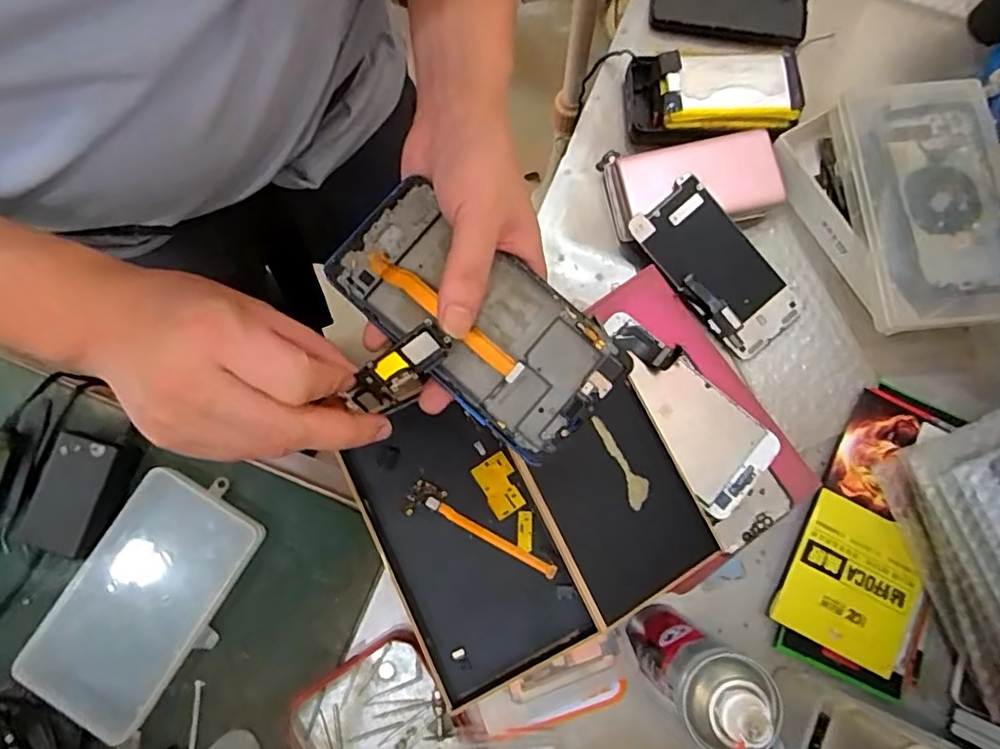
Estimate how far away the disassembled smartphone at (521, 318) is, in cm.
29.6
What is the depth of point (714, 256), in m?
0.450
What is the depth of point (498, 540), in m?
0.379
